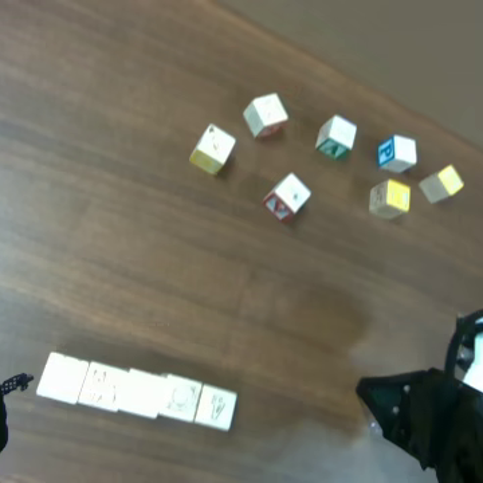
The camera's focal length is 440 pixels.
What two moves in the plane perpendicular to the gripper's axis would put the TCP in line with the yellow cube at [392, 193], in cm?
Shift 18.7 cm right and 8.7 cm down.

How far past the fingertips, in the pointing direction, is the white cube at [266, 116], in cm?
The white cube at [266, 116] is 37.9 cm ahead.

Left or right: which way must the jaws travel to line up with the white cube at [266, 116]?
right

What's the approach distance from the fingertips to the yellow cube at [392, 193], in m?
Around 0.374 m to go.

